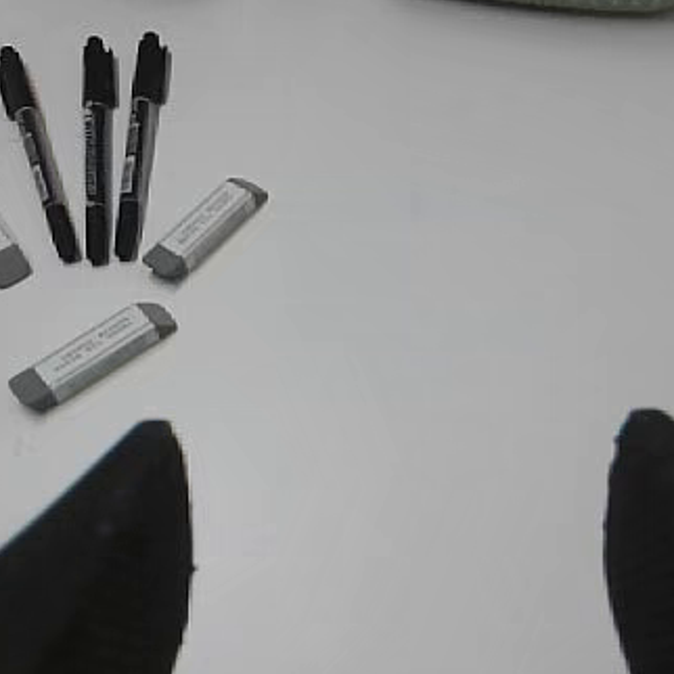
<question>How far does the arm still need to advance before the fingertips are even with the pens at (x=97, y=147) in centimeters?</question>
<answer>33.2 centimeters from the fingertips.</answer>
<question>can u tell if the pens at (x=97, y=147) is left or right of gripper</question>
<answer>The pens at (x=97, y=147)? left.</answer>
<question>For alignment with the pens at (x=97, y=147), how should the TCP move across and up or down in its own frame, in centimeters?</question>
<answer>Move the gripper 12.6 centimeters to the left and 5.7 centimeters down.</answer>
